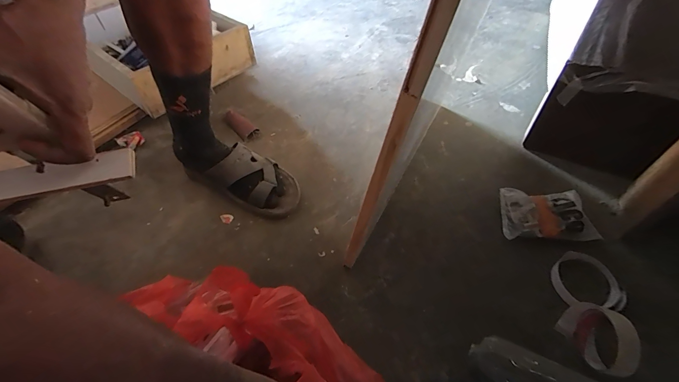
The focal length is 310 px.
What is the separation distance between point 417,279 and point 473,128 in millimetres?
448

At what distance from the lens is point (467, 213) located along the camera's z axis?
0.622m

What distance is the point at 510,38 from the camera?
45.84 inches

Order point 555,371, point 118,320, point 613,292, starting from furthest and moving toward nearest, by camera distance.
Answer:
point 613,292 → point 555,371 → point 118,320

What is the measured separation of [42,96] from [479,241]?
2.019 feet

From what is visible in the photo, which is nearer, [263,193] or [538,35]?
[263,193]

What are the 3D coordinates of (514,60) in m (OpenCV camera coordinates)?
(0.574, -0.428, 1.029)

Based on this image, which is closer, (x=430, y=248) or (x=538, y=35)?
(x=430, y=248)

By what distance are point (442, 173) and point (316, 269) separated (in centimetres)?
35.2

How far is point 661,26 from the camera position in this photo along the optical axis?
1.992 feet

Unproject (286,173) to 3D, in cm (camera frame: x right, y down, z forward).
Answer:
(-11.2, -3.7, 65.9)

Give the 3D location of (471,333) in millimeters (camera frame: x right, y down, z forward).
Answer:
(197, 212, 468)

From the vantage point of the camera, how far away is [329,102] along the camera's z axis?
2.857 ft

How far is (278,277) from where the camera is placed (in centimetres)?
53.4

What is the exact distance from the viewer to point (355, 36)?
3.779 ft

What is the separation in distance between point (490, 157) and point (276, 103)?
22.06 inches

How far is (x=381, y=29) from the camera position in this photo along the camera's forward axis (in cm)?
117.7

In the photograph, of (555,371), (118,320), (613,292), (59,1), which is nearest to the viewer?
(118,320)

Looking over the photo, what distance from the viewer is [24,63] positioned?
0.778 feet

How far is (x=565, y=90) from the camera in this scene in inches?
25.61

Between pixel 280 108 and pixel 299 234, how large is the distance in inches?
16.06

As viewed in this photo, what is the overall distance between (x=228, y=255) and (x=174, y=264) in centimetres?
8.9

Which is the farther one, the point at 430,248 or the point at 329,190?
the point at 329,190
